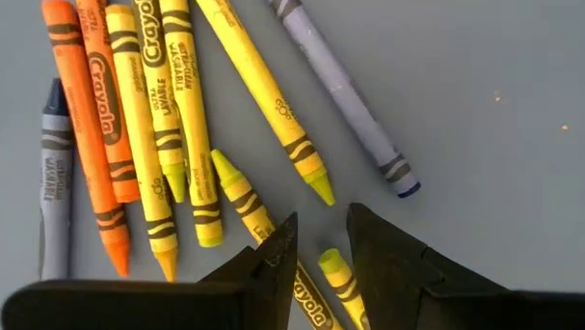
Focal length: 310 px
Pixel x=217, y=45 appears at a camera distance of 4 inches.
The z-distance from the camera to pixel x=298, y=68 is 4 inches.
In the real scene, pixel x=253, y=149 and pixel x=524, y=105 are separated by 4 inches, point to point.
